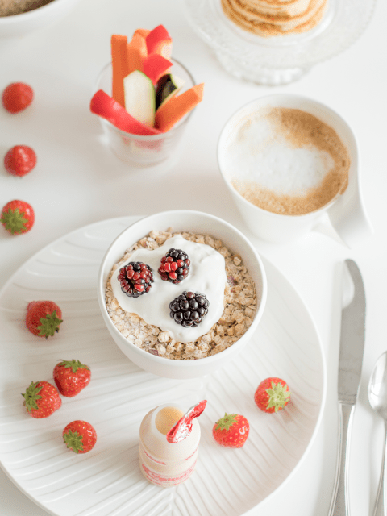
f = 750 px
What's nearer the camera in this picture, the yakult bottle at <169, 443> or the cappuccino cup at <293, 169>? the yakult bottle
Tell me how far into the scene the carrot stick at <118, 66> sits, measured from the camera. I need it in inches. approximately 23.3 in
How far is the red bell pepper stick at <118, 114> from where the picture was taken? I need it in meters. approximately 0.571 m
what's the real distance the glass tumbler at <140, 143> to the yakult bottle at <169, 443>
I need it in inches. approximately 9.5 in
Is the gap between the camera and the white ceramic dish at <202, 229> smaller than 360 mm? no
